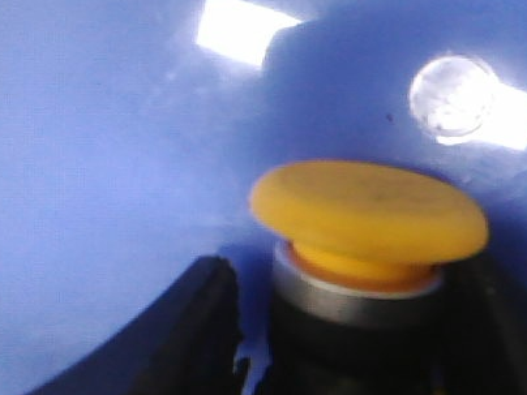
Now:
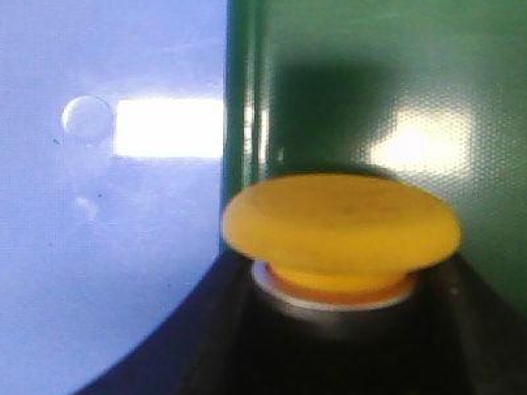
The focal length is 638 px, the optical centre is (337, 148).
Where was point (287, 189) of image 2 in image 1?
moved
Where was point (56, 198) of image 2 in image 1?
hidden
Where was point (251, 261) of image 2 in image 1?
on the gripper
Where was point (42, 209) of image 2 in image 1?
hidden
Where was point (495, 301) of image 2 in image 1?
on the gripper
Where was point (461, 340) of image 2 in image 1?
on the gripper
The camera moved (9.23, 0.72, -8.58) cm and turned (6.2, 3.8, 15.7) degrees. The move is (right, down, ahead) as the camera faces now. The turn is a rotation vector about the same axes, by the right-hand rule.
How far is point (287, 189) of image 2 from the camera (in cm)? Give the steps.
Match in image 1: it moved, so can't triangulate
Depth ≈ 13.0 cm
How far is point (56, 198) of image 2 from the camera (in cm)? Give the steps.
Match in image 1: hidden, so can't triangulate
Depth ≈ 21.0 cm
